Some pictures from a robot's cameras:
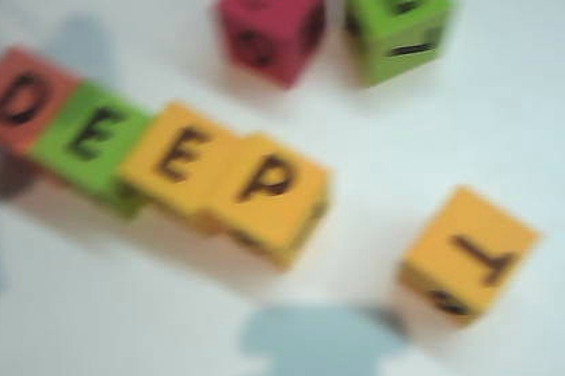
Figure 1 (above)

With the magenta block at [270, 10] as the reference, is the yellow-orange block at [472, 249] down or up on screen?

down

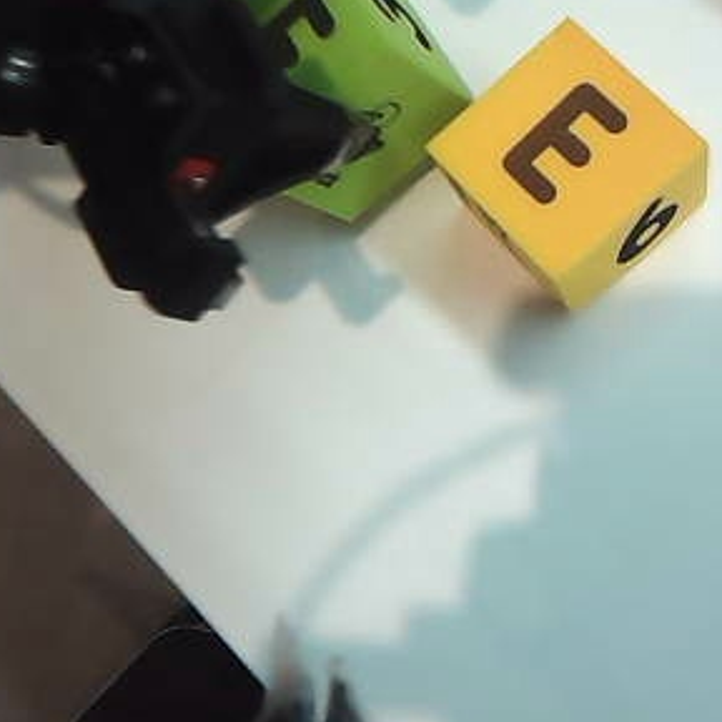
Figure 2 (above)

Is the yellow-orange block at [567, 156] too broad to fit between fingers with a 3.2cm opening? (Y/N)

Y

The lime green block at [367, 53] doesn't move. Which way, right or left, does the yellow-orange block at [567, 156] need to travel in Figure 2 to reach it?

left

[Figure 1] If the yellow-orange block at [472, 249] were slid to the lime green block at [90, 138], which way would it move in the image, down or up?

up

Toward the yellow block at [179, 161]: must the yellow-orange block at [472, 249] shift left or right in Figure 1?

left

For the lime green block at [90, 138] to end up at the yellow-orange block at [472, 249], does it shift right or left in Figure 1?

right

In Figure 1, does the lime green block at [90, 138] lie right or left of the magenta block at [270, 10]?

left

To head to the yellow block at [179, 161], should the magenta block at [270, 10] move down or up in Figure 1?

down

